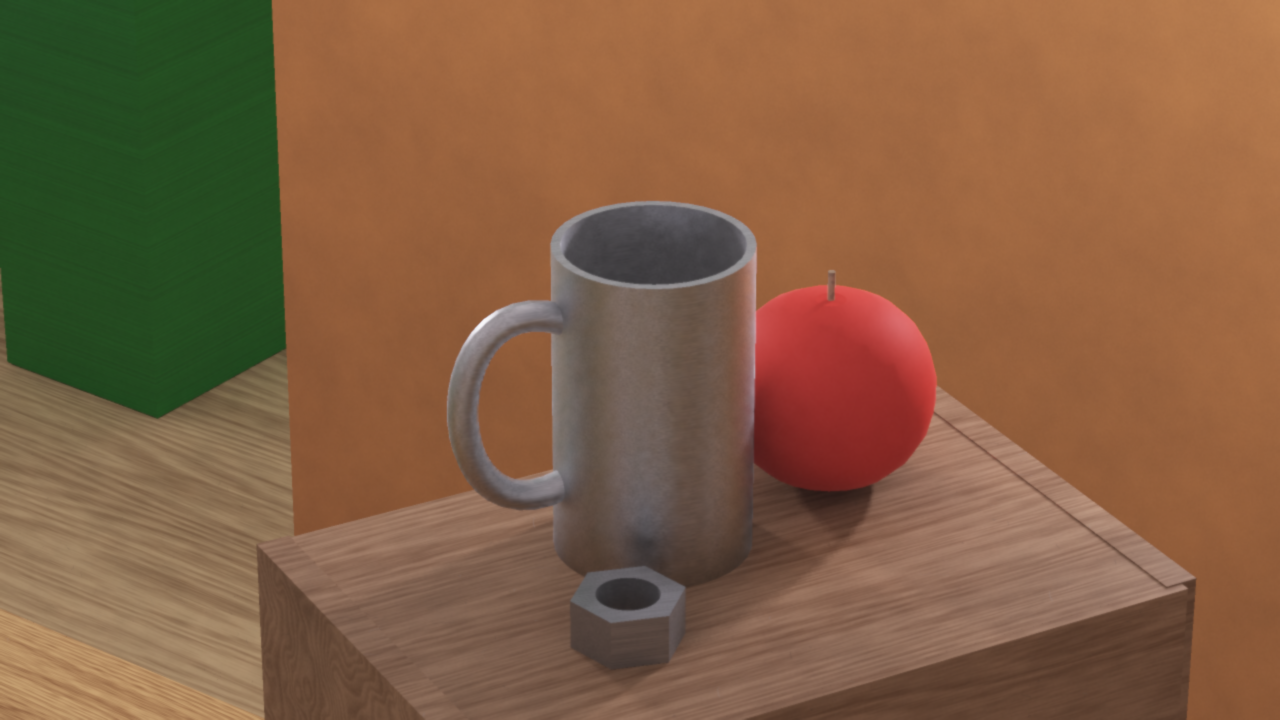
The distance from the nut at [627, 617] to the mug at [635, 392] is 0.07 m.
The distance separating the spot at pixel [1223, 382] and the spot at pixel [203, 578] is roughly 1.65 m.
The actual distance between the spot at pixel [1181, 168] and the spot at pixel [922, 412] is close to 0.66 m.
